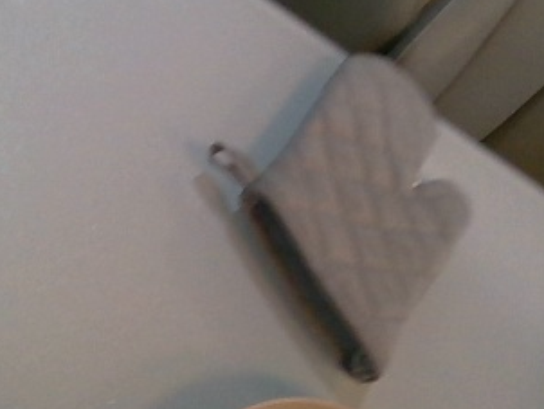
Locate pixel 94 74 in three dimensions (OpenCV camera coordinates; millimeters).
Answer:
(-118, -86, 465)

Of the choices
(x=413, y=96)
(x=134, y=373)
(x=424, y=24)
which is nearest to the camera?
(x=134, y=373)

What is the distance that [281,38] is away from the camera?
23.97 inches

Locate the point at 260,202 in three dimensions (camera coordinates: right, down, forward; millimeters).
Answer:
(-8, -1, 458)

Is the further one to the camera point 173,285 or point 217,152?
point 217,152

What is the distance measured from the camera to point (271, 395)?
1.396 feet

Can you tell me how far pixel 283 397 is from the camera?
0.43m

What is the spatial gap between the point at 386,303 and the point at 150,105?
20.2cm

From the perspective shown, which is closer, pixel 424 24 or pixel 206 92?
pixel 206 92

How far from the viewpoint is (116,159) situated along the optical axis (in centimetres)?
44.2

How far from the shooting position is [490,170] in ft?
2.31

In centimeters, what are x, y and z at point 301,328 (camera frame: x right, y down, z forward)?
(1.8, 7.9, 46.5)

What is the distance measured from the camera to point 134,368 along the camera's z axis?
38.2 centimetres

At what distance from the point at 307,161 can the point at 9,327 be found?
23.2cm

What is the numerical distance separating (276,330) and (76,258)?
0.441 feet

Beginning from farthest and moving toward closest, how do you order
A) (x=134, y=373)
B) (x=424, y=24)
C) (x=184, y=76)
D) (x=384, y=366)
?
1. (x=424, y=24)
2. (x=184, y=76)
3. (x=384, y=366)
4. (x=134, y=373)

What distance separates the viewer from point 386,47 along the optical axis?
726 millimetres

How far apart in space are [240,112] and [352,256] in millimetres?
138

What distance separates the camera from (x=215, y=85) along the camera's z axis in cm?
52.9

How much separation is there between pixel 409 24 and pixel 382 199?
266mm

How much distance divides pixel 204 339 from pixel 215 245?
0.07 meters

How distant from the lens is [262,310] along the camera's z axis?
0.45 meters

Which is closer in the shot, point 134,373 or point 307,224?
point 134,373
